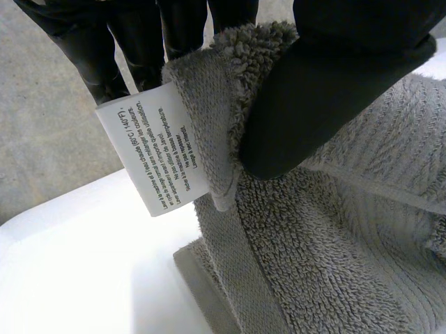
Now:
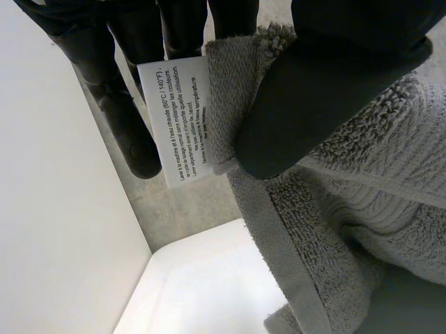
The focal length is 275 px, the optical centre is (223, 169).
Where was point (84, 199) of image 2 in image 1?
out of view
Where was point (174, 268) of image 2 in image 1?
[20, 240]
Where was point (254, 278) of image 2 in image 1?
[108, 238]
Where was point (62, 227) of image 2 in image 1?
out of view
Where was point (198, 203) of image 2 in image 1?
[58, 159]
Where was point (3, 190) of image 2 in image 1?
out of view
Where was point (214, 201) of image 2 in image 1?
[79, 156]
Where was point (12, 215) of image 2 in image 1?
out of view
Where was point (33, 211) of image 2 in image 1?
out of view
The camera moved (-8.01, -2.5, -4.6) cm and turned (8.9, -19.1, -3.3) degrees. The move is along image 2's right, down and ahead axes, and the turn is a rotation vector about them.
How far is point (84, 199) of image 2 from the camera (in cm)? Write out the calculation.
Match in image 1: out of view, so can't triangulate
Depth by eye ~ 48.4 cm
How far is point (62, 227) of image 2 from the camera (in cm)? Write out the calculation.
Match in image 1: out of view, so can't triangulate
Depth by eye ~ 40.0 cm
